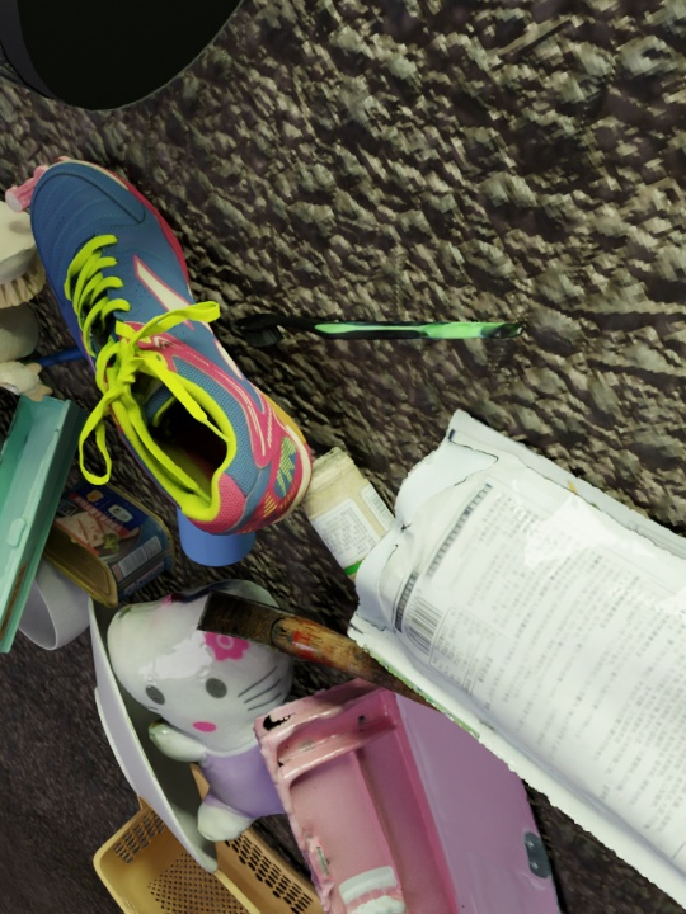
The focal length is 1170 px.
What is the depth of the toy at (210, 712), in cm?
79.9
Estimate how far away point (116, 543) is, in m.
0.830
